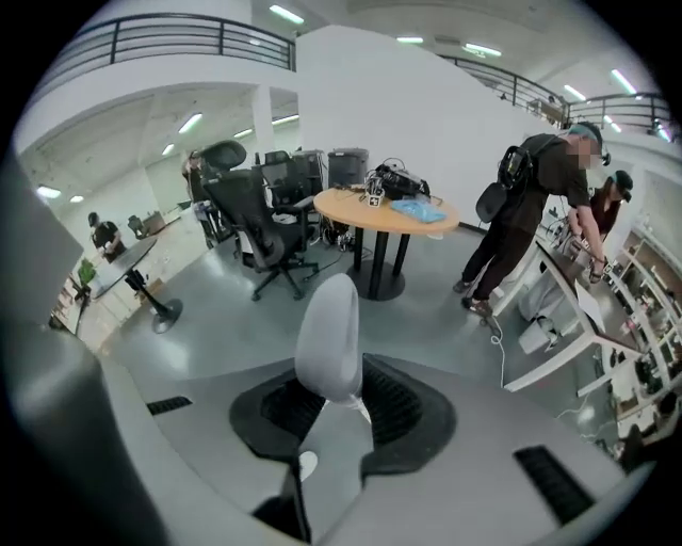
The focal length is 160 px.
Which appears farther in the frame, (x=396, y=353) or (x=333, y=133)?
(x=333, y=133)

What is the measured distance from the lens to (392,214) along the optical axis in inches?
32.51

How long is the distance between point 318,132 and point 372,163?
136.0cm

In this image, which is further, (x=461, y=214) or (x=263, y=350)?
(x=461, y=214)

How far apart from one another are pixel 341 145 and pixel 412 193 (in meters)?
2.694

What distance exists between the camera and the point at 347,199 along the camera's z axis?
1.035 metres

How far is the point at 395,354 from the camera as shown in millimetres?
1003

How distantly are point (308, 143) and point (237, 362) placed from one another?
3927 millimetres

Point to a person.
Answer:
(538, 213)

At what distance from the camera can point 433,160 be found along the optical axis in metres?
2.170

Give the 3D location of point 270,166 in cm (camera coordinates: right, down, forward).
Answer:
(-108.0, -153.6, 194.5)

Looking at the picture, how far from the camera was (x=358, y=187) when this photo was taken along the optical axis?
1268 mm

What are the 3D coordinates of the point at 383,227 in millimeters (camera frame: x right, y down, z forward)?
(175, -215, 724)

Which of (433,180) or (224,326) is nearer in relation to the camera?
(224,326)

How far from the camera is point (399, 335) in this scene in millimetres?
1115

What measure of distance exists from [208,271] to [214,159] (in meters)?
1.654

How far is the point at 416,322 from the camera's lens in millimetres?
1192

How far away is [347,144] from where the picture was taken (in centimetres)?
259.4
